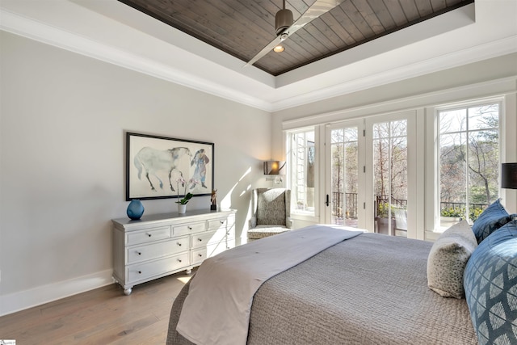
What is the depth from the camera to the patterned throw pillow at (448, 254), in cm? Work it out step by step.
Edge pixels: (461, 220), (441, 296)
Physical size parallel to the image plane ≈ 36.5 cm
Apparent size = √((461 − 441)² + (296 − 220)²) = 79 px
Focal length ≈ 240 px
Distance = focal length × physical size ÷ apparent size = 240 × 36.5 ÷ 79 = 110.9 cm
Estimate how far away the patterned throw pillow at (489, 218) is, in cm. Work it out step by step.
Edge pixels: (476, 241), (512, 215)
Physical size parallel to the image plane ≈ 27.3 cm
Apparent size = √((512 − 476)² + (241 − 215)²) = 44 px
Distance = focal length × physical size ÷ apparent size = 240 × 27.3 ÷ 44 = 148.9 cm
